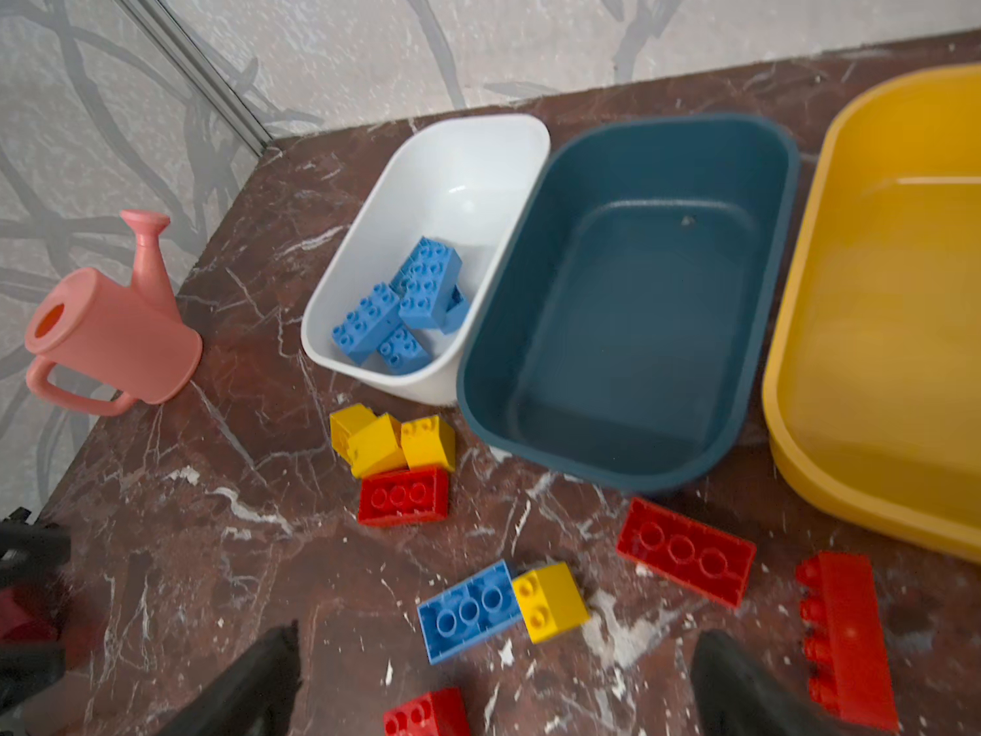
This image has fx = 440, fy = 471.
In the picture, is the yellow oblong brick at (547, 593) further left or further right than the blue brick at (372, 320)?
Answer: Right
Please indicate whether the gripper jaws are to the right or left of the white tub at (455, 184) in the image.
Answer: Right
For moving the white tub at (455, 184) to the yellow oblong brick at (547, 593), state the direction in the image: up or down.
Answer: Down
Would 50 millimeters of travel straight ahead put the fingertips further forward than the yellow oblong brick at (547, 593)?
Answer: No
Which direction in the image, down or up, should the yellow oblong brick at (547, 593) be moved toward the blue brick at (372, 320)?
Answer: Up
